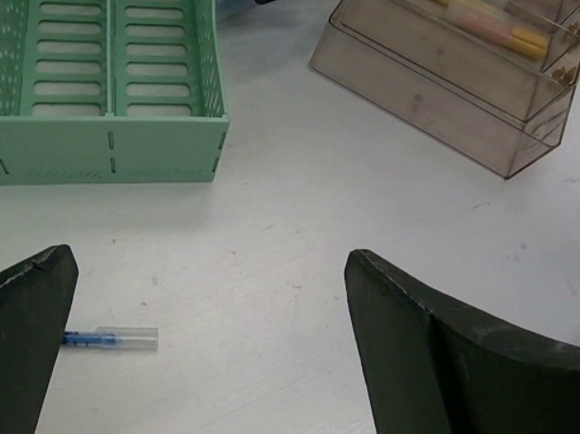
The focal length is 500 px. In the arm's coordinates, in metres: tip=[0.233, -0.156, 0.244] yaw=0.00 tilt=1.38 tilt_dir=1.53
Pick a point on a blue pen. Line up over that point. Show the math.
Blue pen: pixel (124, 338)
Spot straight below the gripper: (160, 380)
Gap right in the image ≈ -0.027 m
Gap up in the image ≈ 0.028 m
Image right, in the arm's axes = (cos(yaw), sin(yaw)) = (cos(0.00), sin(0.00)) = (1.000, 0.000)
Image up, in the arm's axes = (-sin(yaw), cos(yaw)) = (0.000, 1.000)
Move = gap right × image right + gap up × image up = -0.027 × (1.000, 0.000) + 0.028 × (0.000, 1.000) = (-0.027, 0.028) m
Target = tip + move = (0.233, -0.156) + (-0.027, 0.028) = (0.206, -0.128) m
Distance to move = √((-0.027)² + 0.028²) = 0.039 m
Lined up before the move (within 0.02 m)? 0.039 ≥ 0.02, so no
